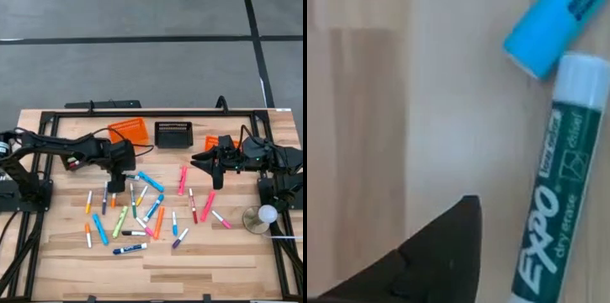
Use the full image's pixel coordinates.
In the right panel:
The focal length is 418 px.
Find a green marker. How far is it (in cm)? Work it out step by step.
Pixel: (543, 230)
Edges: (530, 211), (579, 221)
Size in the image = √((579 − 530)² + (221 − 211)²) = 50 px
True size ≈ 1.6 cm
Distance = focal length × true size ÷ size in the image = 418 × 1.6 ÷ 50 = 13.4 cm
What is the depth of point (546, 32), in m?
0.133
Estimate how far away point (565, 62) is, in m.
0.133
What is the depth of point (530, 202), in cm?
13.7
